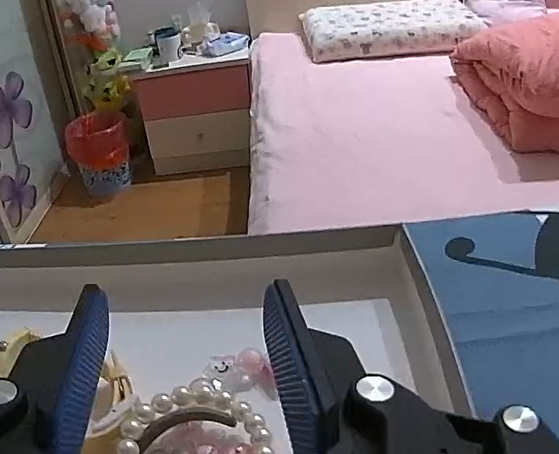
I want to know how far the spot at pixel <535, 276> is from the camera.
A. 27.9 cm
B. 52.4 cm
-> A
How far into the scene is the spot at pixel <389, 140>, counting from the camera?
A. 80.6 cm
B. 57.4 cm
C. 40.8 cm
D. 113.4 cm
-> D
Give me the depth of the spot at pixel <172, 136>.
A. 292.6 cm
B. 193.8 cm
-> B
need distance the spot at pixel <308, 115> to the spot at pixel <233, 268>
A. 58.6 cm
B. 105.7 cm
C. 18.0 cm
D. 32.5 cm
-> B
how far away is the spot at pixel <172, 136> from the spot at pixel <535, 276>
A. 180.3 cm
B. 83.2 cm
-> A
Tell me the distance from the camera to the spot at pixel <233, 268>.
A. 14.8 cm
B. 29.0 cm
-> B
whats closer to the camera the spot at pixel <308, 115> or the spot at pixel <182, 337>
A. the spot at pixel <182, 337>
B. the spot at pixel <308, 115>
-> A
